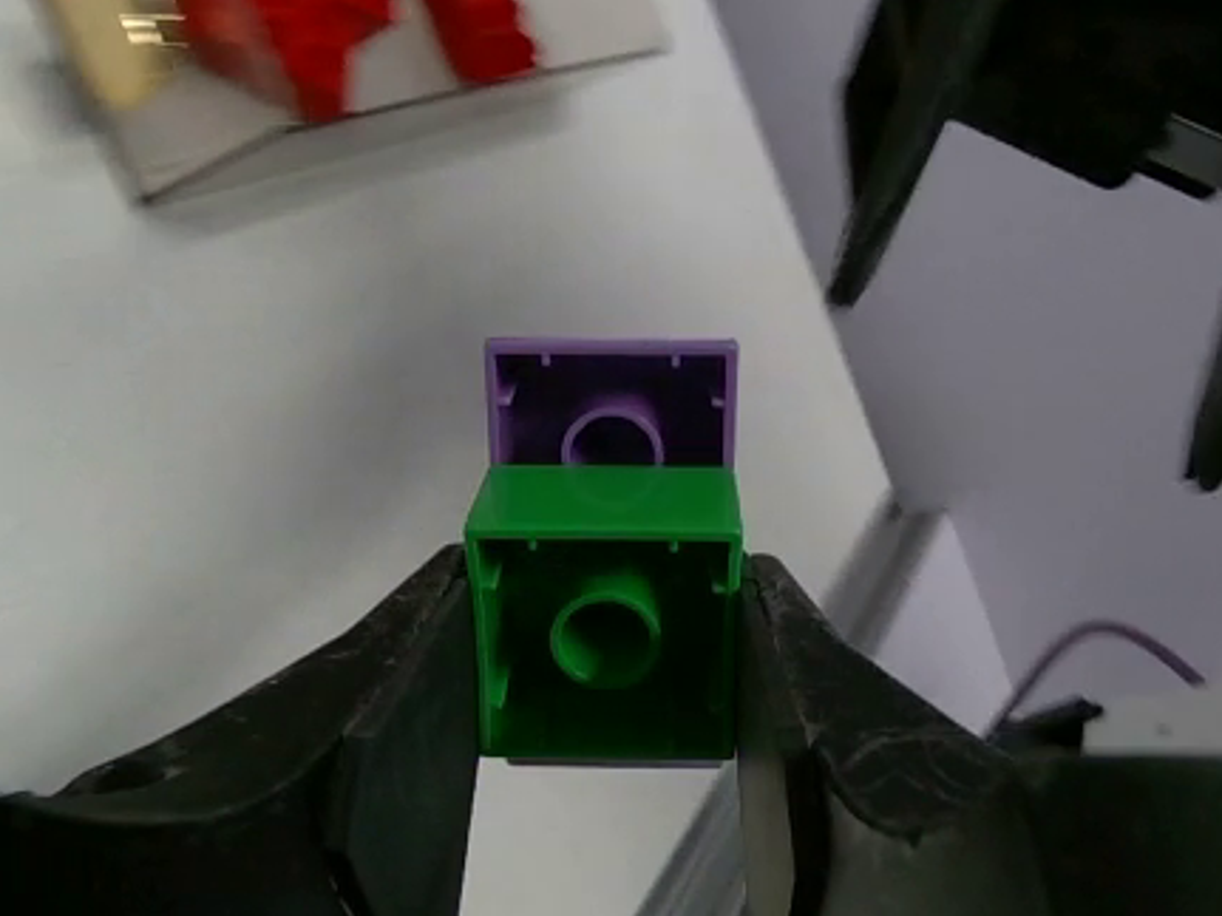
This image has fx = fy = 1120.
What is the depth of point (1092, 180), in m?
0.22
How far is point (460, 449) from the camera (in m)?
0.39
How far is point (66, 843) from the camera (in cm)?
4.3
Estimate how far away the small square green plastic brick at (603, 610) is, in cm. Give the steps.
Real size ≈ 3.6 cm
Opposite edges: (603, 469), (603, 758)
Apparent size = 758 − 469 = 289 px
Distance = focal length × real size ÷ apparent size = 1120 × 3.6 ÷ 289 = 14.0 cm
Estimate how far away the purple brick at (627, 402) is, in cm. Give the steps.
Real size ≈ 3.2 cm
Opposite edges: (489, 402), (732, 402)
Apparent size = 732 − 489 = 243 px
Distance = focal length × real size ÷ apparent size = 1120 × 3.2 ÷ 243 = 14.7 cm
